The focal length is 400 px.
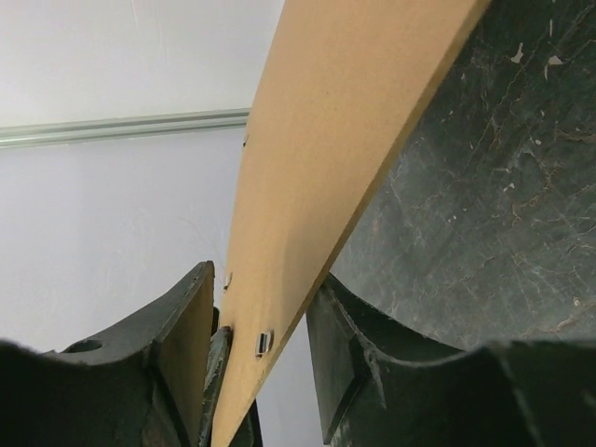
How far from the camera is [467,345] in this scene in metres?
0.32

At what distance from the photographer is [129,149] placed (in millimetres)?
793

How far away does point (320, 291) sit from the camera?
0.381 ft

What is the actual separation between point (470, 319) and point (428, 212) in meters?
0.09

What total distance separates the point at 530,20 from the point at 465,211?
0.13 m

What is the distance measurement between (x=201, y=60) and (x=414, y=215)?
51.0 centimetres

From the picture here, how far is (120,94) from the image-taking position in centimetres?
72.7

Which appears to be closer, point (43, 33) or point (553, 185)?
point (553, 185)

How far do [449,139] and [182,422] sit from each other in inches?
11.12

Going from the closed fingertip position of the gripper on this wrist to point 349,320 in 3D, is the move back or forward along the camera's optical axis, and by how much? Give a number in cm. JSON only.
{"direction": "back", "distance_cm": 5.9}

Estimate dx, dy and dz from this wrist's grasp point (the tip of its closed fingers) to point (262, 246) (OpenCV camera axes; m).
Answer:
(-0.003, -0.006, 0.050)

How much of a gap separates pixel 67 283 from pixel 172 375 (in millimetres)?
722

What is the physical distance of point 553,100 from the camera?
8.85 inches

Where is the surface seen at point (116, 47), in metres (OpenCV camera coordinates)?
(-0.294, -0.286, 0.627)

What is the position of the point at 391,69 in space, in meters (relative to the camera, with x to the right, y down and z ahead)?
(0.022, -0.037, 0.100)

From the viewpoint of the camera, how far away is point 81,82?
675mm

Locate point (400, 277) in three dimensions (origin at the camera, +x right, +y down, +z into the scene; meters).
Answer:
(0.100, 0.054, 0.406)

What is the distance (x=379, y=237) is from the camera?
1.440 feet

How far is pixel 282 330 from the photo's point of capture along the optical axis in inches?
5.29

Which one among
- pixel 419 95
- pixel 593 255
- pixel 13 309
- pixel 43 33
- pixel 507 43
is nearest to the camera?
pixel 419 95

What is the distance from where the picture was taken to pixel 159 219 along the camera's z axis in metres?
0.76

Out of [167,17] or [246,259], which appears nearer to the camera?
[246,259]

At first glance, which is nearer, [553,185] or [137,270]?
[553,185]

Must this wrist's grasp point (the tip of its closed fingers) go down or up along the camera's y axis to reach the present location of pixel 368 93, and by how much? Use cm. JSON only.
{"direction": "up", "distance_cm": 5.3}

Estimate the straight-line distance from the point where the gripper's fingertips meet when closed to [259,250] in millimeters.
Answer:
54

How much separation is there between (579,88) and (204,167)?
690 mm

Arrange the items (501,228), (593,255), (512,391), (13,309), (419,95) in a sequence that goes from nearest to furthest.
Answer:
(512,391) → (419,95) → (593,255) → (501,228) → (13,309)
